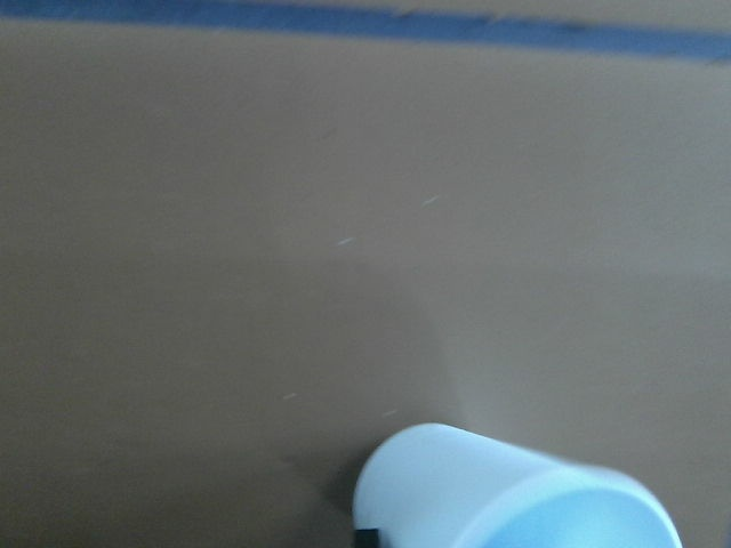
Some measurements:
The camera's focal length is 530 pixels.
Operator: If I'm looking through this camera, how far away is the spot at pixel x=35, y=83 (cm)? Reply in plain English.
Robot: The spot at pixel x=35, y=83 sits 18.2 cm from the camera.
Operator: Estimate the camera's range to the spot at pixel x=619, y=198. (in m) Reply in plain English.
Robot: Relative to the camera, the spot at pixel x=619, y=198 sits at a depth of 0.205 m.
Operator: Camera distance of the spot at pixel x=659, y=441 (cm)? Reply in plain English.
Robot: The spot at pixel x=659, y=441 has a depth from the camera of 22.0 cm.
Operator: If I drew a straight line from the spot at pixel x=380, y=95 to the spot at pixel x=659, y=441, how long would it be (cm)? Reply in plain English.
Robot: The distance separating the spot at pixel x=380, y=95 and the spot at pixel x=659, y=441 is roughly 18.0 cm.
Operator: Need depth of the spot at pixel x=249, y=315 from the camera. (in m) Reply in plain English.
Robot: The range from the camera to the spot at pixel x=249, y=315 is 0.200 m.
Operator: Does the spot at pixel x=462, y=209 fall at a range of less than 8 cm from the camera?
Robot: No
